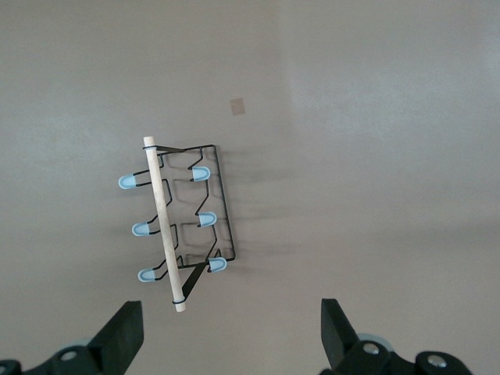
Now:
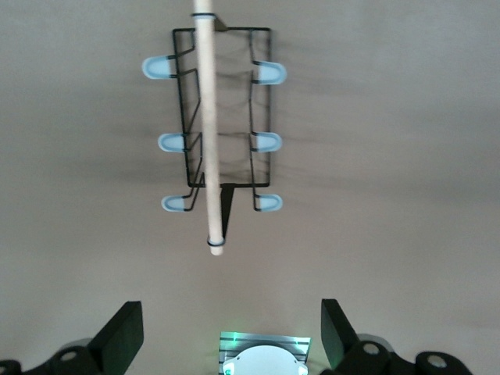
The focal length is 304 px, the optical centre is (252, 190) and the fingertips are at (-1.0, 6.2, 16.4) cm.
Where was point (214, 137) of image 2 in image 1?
[165, 219]
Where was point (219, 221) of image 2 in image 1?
[178, 282]
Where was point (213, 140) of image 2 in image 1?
[165, 221]
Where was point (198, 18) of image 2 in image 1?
[146, 149]
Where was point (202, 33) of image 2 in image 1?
[149, 157]
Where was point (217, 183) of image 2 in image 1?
[172, 252]
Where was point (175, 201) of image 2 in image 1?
[148, 273]
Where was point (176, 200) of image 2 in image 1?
[148, 272]
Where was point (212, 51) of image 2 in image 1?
[156, 166]
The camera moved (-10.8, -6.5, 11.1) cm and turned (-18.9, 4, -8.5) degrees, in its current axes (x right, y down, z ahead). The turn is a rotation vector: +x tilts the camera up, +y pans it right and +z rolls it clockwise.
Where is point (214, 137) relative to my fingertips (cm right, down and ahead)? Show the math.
Match in image 1: (165, 219)
Lens distortion: small
Without the rotation = (165, 219) rotated by (18.9, -4, 8.5) degrees = (142, 101)
Parallax in x = 142 - 214 = -72 px
Pixels from centre = 142 - 252 = -110 px
Depth = (focal length · move right - pixels from centre · move ahead) / parallax = (304 · (-10.8) - (-110) · 11.1) / (-72) = (-3283.2 - (-1221)) / (-72) = -2062.2 / (-72) = 28.6 cm
Right of the camera = (x - centre x) · depth / focal length = (214 - 252) · 28.6 / 304 = -3.6 cm
Down from the camera = (y - centre y) · depth / focal length = (137 - 190) · 28.6 / 304 = -5.0 cm
From the fingertips = (right, down, depth) - fingertips = (-3.6, -5.0, 28.6) - (-1.0, 6.2, 16.4) = (-2.6, -11.2, 12.2) cm
Between the fingers? no
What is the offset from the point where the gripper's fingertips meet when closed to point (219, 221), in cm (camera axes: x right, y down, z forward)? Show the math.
Match in image 1: (178, 282)
Lens distortion: small
Without the rotation = (178, 282) rotated by (18.9, -4, 8.5) degrees = (153, 167)
Parallax in x = 153 - 219 = -66 px
Pixels from centre = 153 - 252 = -99 px
Depth = (focal length · move right - pixels from centre · move ahead) / parallax = (304 · (-10.8) - (-99) · 11.1) / (-66) = (-3283.2 - (-1098.9)) / (-66) = -2184.3 / (-66) = 33.1 cm
Right of the camera = (x - centre x) · depth / focal length = (219 - 252) · 33.1 / 304 = -3.6 cm
Down from the camera = (y - centre y) · depth / focal length = (221 - 190) · 33.1 / 304 = 3.4 cm
From the fingertips = (right, down, depth) - fingertips = (-3.6, 3.4, 33.1) - (-1.0, 6.2, 16.4) = (-2.6, -2.8, 16.7) cm
Between the fingers? no
